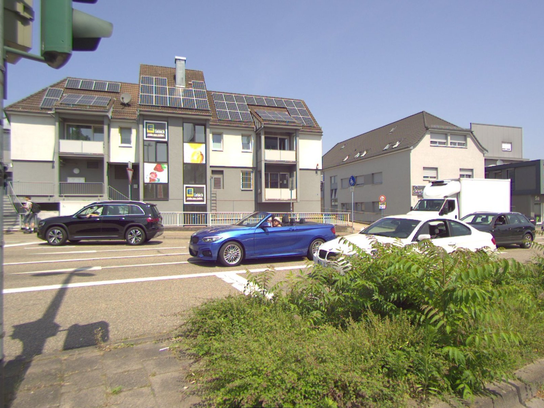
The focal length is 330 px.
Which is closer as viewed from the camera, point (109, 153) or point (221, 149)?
point (109, 153)

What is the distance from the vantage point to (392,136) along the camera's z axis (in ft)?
129

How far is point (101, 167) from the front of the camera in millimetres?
24820

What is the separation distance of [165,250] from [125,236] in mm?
3240

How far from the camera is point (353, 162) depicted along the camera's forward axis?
43289 mm

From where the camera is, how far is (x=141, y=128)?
77.1 ft

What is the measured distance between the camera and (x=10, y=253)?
9282 mm

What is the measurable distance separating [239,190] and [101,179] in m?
10.7

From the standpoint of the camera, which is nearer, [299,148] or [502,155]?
[299,148]

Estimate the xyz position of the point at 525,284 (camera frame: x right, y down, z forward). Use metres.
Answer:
(3.84, 1.17, 5.18)

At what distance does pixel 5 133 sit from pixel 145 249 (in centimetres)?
2458

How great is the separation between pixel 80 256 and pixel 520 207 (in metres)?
46.3

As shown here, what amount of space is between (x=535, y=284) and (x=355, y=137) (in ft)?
151

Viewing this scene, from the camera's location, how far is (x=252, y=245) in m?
8.66

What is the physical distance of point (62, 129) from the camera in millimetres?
24076

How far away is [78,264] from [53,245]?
181 inches

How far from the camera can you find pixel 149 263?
809 cm

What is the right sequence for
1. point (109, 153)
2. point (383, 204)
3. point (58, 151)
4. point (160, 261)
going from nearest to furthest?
point (160, 261) → point (58, 151) → point (109, 153) → point (383, 204)

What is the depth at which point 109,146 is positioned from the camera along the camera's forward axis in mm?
24918

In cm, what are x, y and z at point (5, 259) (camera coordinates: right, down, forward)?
(-678, 136, 830)

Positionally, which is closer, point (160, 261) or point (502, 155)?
point (160, 261)

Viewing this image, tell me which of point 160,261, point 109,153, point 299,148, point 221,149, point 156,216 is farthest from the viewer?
point 299,148

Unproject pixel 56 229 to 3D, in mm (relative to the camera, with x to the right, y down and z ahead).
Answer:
(-7990, 920, 12195)
